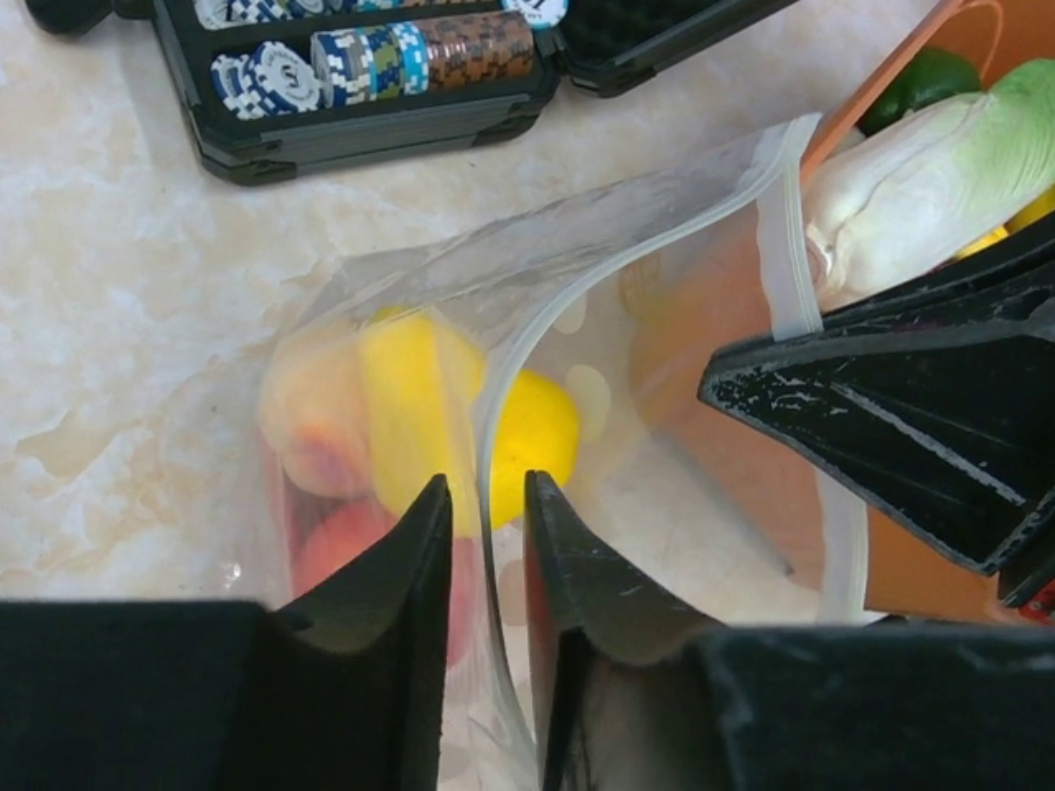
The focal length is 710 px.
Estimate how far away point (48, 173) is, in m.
0.366
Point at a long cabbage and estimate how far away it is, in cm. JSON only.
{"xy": [928, 185], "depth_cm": 32.2}
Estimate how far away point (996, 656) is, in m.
0.033
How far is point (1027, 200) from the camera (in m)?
0.375
